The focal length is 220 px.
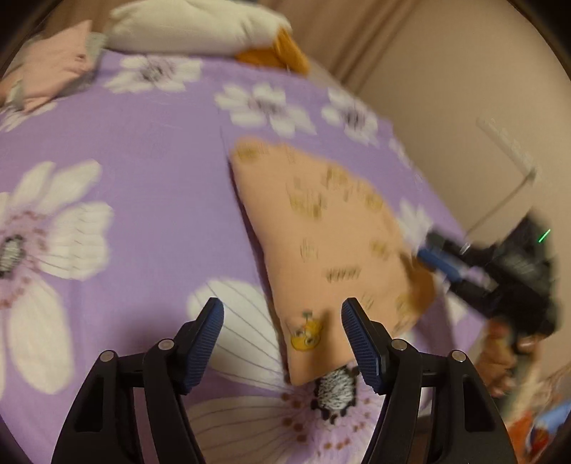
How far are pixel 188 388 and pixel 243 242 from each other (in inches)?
5.36

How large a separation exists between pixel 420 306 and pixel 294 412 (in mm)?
178

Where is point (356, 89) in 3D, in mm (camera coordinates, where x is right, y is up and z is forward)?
(535, 1152, 1283)

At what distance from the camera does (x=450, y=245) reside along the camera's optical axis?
0.588ft

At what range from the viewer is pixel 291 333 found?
5.72 inches

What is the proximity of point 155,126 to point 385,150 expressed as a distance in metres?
0.659

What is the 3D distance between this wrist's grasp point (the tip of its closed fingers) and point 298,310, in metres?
0.026

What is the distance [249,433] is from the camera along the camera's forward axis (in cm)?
10.1

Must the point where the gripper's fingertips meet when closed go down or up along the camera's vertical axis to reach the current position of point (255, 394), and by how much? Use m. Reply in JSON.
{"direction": "down", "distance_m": 0.063}

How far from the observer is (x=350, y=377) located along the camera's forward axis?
154mm

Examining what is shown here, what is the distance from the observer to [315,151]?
370 millimetres

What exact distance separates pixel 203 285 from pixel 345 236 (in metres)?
0.136

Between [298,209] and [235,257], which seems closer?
[235,257]

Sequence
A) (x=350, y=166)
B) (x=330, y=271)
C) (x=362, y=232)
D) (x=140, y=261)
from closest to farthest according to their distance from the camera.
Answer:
1. (x=140, y=261)
2. (x=330, y=271)
3. (x=362, y=232)
4. (x=350, y=166)

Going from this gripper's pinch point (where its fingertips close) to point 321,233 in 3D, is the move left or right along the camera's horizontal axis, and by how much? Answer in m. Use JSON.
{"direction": "right", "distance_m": 0.033}

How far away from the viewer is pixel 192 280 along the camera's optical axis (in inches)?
5.84

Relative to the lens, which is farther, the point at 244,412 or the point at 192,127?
the point at 192,127

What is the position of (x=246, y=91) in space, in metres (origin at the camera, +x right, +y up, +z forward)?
(-0.093, 0.375, 0.445)

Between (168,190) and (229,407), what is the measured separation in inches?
7.38

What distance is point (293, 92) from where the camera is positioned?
498 mm

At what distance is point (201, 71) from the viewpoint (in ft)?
1.253

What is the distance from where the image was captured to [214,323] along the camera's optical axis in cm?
9.5

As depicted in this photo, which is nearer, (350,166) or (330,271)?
(330,271)

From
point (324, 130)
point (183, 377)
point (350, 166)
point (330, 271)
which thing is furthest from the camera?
point (324, 130)

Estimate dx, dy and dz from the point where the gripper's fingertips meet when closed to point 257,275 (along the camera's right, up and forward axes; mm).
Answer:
(-21, 10, 43)

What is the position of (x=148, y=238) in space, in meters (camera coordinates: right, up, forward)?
(-0.105, 0.004, 0.149)

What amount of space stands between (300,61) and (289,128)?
341 millimetres
